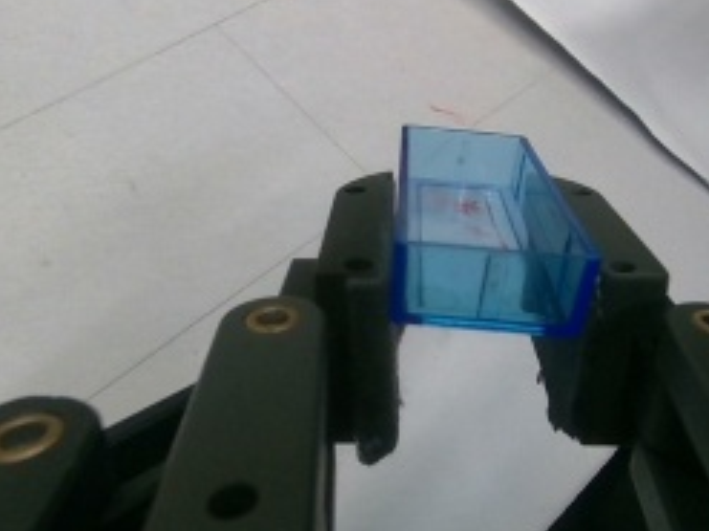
Question: What's the camera's distance to the point at 480,515?
[a] 16 cm
[b] 7 cm
Answer: [a] 16 cm

Question: Need depth of the point at 612,139 from the camera.
[a] 35 cm
[b] 22 cm
Answer: [b] 22 cm

Question: Looking at this photo, is the point at 76,242 farther from the camera than the point at 360,406?
[a] No
[b] Yes
Answer: [b] Yes

Question: Quick one: depth of the point at 607,276?
[a] 4 cm
[b] 16 cm
[c] 2 cm
[d] 8 cm
Answer: [d] 8 cm

